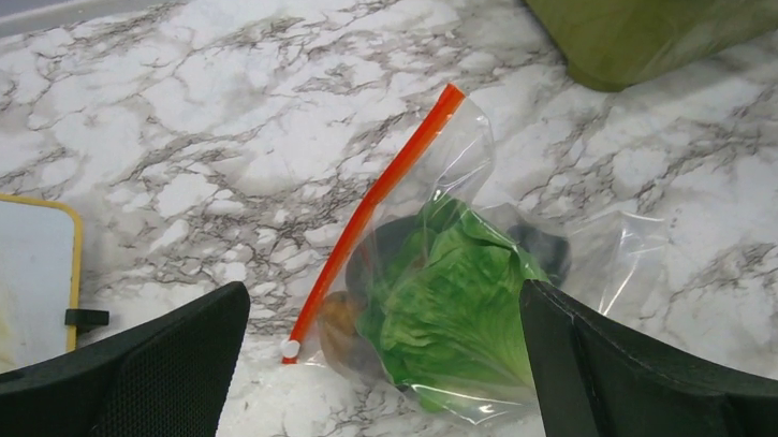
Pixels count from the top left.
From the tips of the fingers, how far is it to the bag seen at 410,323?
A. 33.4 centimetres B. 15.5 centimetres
B
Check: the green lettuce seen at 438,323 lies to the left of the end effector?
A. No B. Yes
A
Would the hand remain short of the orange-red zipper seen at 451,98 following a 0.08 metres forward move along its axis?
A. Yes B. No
A
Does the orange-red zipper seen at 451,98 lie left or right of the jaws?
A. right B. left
A
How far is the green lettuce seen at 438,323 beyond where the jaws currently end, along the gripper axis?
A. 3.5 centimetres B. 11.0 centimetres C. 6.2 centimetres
C
